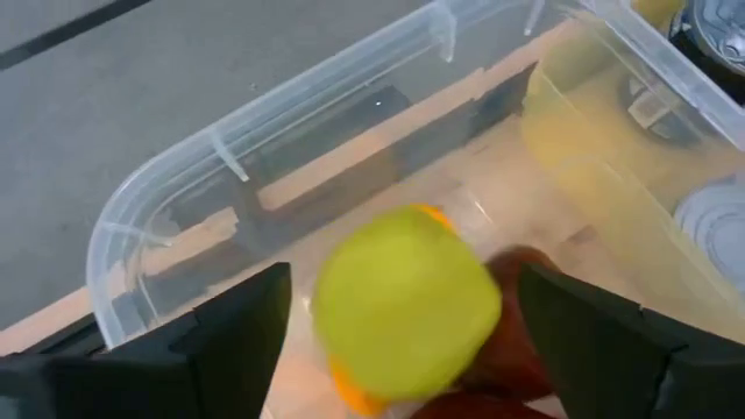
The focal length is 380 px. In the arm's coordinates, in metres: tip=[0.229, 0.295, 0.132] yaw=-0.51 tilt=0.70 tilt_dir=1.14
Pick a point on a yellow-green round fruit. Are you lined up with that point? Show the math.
Yellow-green round fruit: at (402, 305)
Going straight down, the gripper lands at: (407, 309)
Offset right in the image: about -0.002 m
Offset up in the image: about 0.002 m
Image right, in the arm's axes = (cos(yaw), sin(yaw)) = (cos(-0.51), sin(-0.51)) = (0.873, -0.488)
Image up, in the arm's axes = (-sin(yaw), cos(yaw)) = (0.488, 0.873)
Move = offset right * image right + offset up * image up = -0.002 * (0.873, -0.488) + 0.002 * (0.488, 0.873) = (-0.001, 0.003) m
Target = tip + move = (0.229, 0.295) + (-0.001, 0.003) = (0.228, 0.298) m
Length of the move = sqrt((-0.001)^2 + 0.003^2) = 0.003 m
Lined up (within 0.02 m)? 0.003 < 0.02, so yes
